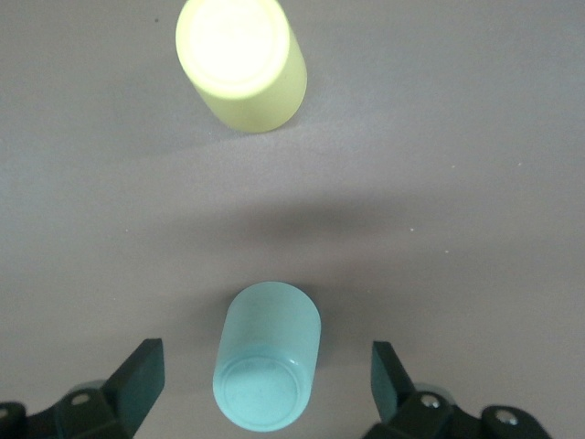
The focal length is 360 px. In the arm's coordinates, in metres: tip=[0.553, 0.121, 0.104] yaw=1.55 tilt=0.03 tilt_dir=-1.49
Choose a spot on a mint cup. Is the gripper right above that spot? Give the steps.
Mint cup: pixel (267, 368)
Where the gripper would land: (282, 286)
Offset right in the picture ≈ -0.006 m
Offset up in the picture ≈ -0.022 m
Picture right, in the arm's axes = (cos(yaw), sin(yaw)) = (cos(1.55), sin(1.55)) = (0.021, 1.000)
Picture up, in the arm's axes = (-sin(yaw), cos(yaw)) = (-1.000, 0.021)
Move = offset right × picture right + offset up × picture up = -0.006 × (0.021, 1.000) + (-0.022) × (-1.000, 0.021) = (0.022, -0.006) m
Goal = tip + move = (0.553, 0.121) + (0.022, -0.006) = (0.575, 0.115) m
Distance to move = √(0.022² + (-0.006)²) = 0.023 m
Lined up (within 0.02 m)? 0.023 ≥ 0.02, so no
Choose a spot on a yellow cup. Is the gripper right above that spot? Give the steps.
Yellow cup: pixel (241, 63)
Where the gripper would land: (282, 286)
Offset right in the picture ≈ -0.014 m
Offset up in the picture ≈ 0.135 m
Picture right, in the arm's axes = (cos(yaw), sin(yaw)) = (cos(1.55), sin(1.55)) = (0.021, 1.000)
Picture up, in the arm's axes = (-sin(yaw), cos(yaw)) = (-1.000, 0.021)
Move = offset right × picture right + offset up × picture up = -0.014 × (0.021, 1.000) + 0.135 × (-1.000, 0.021) = (-0.135, -0.011) m
Goal = tip + move = (0.553, 0.121) + (-0.135, -0.011) = (0.418, 0.110) m
Distance to move = √((-0.135)² + (-0.011)²) = 0.135 m
Lined up (within 0.02 m)? 0.135 ≥ 0.02, so no
